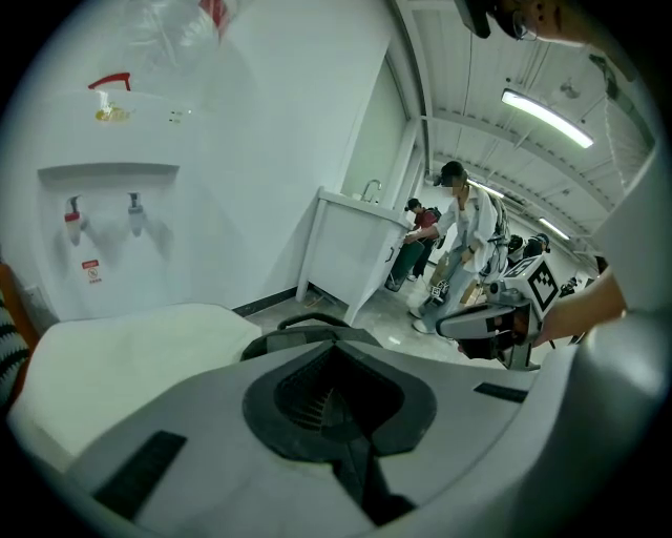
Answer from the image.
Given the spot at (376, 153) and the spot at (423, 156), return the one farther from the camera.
the spot at (423, 156)

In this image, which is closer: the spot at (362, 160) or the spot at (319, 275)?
the spot at (319, 275)

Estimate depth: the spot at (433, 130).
2.10 meters

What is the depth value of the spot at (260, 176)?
0.59 meters

